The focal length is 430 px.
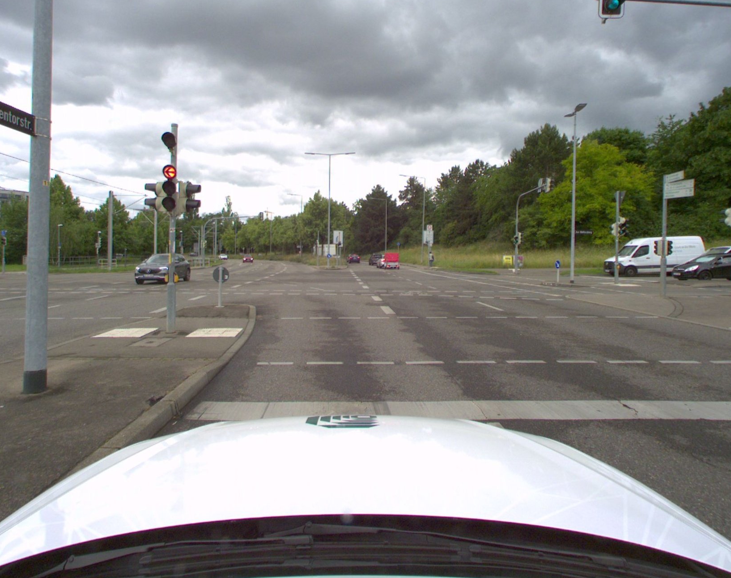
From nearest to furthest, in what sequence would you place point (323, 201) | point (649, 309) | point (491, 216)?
point (649, 309) → point (323, 201) → point (491, 216)

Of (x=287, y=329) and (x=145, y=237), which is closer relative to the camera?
(x=287, y=329)

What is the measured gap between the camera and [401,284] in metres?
22.0

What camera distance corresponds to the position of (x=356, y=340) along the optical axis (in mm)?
7735

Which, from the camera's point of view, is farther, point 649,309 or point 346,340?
point 649,309

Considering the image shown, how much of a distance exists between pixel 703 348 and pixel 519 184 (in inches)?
1999

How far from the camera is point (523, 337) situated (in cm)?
801

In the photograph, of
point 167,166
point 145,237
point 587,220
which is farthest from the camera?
point 145,237

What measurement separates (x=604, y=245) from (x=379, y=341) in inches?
1852

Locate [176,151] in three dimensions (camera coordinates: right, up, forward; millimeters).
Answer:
(-3571, 2550, 7754)

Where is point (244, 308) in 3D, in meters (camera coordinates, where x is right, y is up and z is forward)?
(-3.10, -0.47, 10.84)

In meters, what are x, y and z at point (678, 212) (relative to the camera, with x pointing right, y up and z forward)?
(33.09, 8.14, 48.12)

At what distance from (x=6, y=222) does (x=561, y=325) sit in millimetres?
66697

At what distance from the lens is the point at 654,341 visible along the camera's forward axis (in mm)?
7737

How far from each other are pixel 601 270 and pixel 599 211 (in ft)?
52.0

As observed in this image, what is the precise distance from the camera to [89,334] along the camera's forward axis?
315 inches

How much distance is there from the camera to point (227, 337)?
7614mm

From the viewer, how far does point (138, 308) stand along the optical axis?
1175cm

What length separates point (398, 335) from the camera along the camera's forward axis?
8058mm

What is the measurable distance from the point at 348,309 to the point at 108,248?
67.1 metres

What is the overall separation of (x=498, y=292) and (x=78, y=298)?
15.4 metres

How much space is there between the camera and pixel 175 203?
7605mm

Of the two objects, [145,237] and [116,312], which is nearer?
[116,312]
